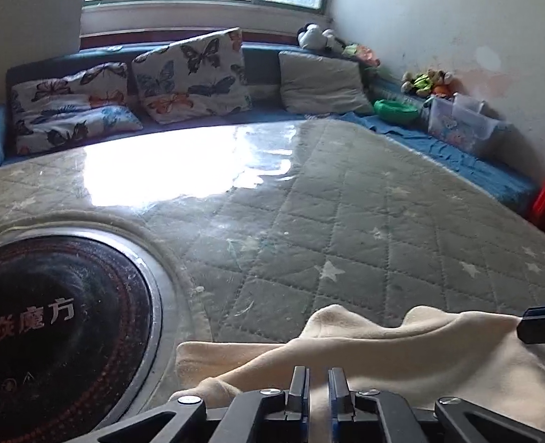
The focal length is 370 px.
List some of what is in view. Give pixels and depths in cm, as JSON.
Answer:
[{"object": "round induction hob", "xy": [16, 343], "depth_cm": 20.3}, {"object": "counter", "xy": [366, 233], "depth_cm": 35.8}]

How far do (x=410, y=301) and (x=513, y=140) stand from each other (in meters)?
2.111

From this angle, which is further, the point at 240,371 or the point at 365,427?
the point at 240,371

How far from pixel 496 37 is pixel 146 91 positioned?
2006mm

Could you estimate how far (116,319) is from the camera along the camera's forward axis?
0.234 metres

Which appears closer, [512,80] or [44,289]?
[44,289]

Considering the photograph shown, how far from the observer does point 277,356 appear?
17.6cm

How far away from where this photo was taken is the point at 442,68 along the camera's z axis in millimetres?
2173

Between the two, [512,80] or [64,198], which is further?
[512,80]

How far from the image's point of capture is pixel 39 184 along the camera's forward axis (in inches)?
15.55

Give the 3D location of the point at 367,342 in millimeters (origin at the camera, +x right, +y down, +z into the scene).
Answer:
(50, 64, 187)

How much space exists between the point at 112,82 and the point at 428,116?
5.819 feet

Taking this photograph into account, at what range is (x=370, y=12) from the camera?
101.76 inches

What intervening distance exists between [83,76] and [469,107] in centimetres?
204.1

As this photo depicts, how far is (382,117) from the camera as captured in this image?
2154 mm

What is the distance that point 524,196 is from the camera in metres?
1.515

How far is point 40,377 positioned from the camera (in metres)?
0.185

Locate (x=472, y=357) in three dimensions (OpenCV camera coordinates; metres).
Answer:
(0.122, 0.080, 0.194)
